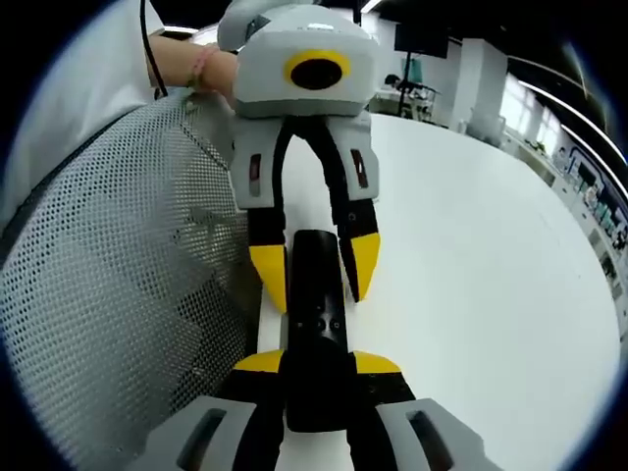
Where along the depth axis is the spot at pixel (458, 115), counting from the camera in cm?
173.7 centimetres, roughly.
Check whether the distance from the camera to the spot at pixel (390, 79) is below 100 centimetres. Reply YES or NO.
NO
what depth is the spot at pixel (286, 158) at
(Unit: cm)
The depth is 29.6 centimetres.
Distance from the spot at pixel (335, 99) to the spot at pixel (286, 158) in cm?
Around 21.4 centimetres.
